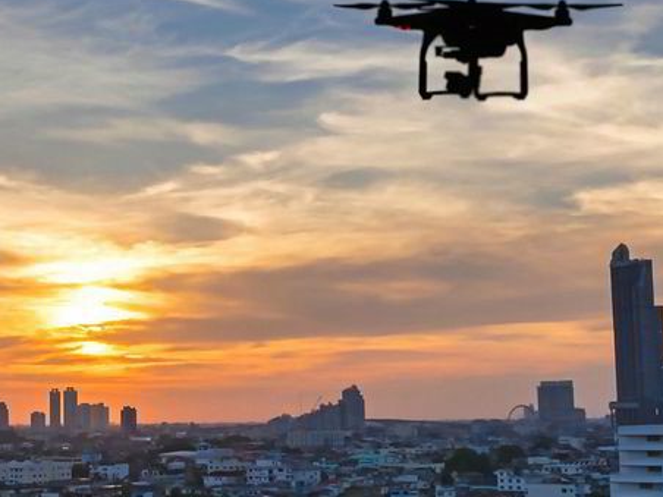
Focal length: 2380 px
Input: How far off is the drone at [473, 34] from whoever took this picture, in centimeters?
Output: Roughly 416.3 cm from the viewpoint.
